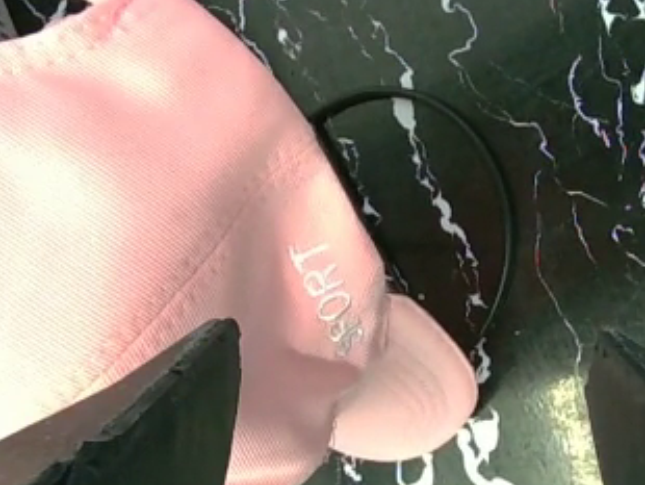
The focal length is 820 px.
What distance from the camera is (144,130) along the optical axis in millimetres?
197

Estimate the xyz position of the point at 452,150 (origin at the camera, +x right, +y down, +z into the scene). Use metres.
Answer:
(0.059, -0.042, 0.368)

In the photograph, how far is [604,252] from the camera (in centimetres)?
32.6

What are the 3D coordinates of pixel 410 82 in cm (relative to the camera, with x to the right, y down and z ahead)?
(4.2, -7.5, 38.1)

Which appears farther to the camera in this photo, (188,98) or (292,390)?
(292,390)

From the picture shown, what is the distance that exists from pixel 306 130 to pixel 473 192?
158 millimetres

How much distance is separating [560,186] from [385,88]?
0.327 feet

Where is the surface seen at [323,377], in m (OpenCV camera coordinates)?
(0.001, 0.040, 0.241)

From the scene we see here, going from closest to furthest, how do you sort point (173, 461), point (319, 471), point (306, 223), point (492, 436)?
point (173, 461)
point (306, 223)
point (492, 436)
point (319, 471)

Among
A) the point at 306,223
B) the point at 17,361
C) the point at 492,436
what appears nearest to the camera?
the point at 17,361

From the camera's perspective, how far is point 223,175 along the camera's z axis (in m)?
0.20

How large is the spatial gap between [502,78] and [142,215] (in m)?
0.21

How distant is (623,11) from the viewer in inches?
12.59

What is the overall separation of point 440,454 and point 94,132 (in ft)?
0.80

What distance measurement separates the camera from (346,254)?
23.0 centimetres

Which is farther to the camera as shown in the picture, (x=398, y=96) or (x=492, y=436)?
(x=398, y=96)

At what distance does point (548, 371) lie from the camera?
34.1cm

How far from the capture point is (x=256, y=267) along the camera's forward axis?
21.3cm

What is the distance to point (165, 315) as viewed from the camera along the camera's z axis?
193 millimetres

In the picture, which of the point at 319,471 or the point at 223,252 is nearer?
the point at 223,252

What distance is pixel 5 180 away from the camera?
190 millimetres

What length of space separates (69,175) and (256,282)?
5.3 cm

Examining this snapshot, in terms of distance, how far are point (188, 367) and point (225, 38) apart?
112 mm
